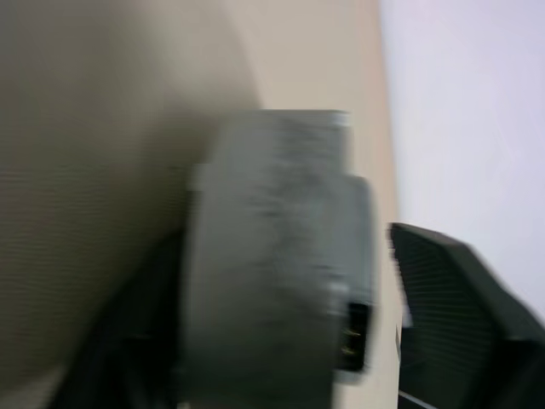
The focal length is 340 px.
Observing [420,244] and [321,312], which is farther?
[420,244]

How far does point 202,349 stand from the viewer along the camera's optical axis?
0.205 ft

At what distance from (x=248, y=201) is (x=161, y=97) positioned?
0.127 feet

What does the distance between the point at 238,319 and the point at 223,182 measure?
28mm

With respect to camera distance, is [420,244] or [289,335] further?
[420,244]

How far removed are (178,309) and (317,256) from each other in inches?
1.21

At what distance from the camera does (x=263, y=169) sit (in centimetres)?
7.2

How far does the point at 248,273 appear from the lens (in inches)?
2.48

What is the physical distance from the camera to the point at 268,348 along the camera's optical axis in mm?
61

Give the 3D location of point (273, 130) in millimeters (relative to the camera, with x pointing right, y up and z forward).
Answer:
(0, 17, 78)

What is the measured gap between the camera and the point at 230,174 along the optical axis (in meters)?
0.07

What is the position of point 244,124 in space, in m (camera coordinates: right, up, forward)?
(-0.007, 0.019, 0.080)

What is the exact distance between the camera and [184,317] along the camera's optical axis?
0.208ft

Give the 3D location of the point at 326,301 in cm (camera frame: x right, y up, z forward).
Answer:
(1.0, -1.7, 6.1)

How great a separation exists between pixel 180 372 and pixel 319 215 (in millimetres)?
41

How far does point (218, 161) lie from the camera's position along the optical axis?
0.07m

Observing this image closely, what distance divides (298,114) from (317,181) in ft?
0.07

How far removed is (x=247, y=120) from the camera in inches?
3.17

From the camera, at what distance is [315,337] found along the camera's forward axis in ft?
0.20

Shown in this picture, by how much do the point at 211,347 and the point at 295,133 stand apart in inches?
1.91
